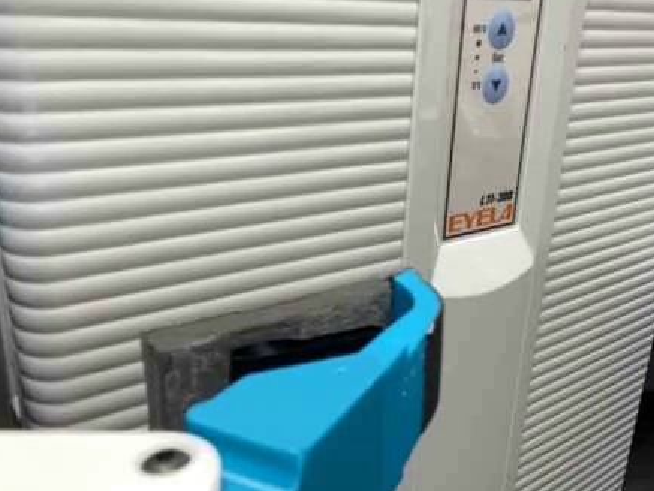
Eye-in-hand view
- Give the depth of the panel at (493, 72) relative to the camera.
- Somewhere near 9.2 in.
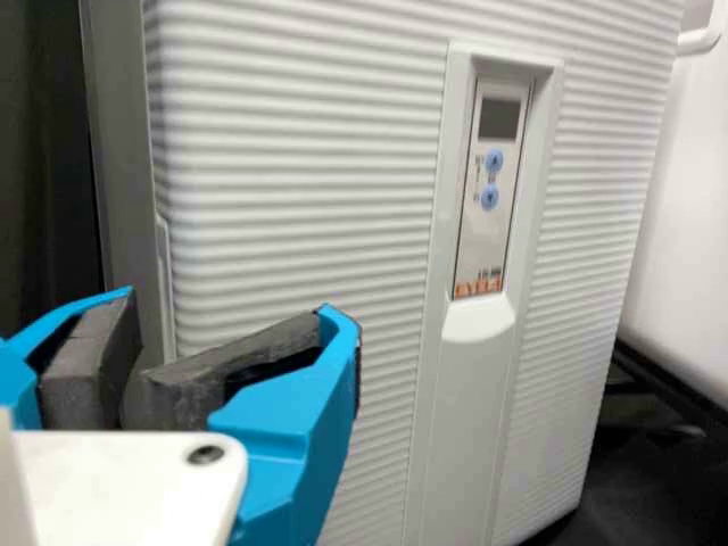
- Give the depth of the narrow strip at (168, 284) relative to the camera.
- Somewhere near 8.5 in.
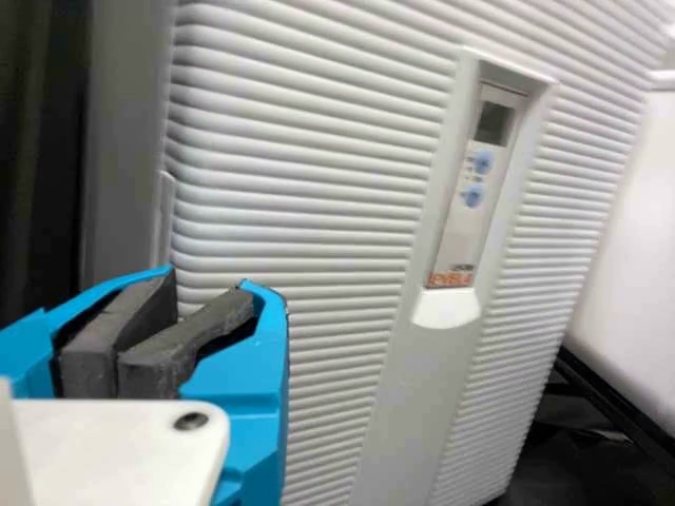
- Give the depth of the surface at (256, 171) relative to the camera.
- Somewhere near 7.7 in.
